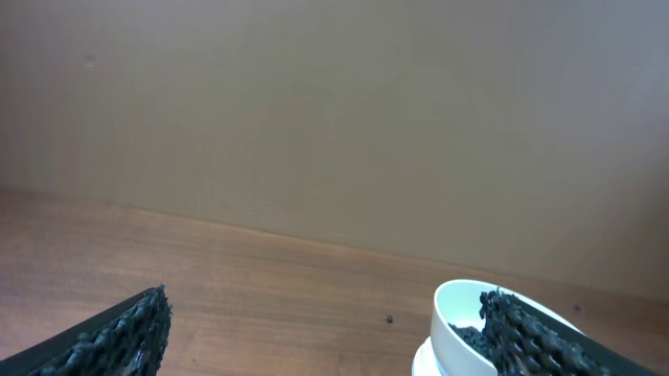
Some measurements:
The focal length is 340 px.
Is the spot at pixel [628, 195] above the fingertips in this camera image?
Yes.
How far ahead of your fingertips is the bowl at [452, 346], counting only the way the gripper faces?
141 millimetres.
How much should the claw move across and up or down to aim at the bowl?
106 millimetres to the right, 190 millimetres down.
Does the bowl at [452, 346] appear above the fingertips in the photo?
No.
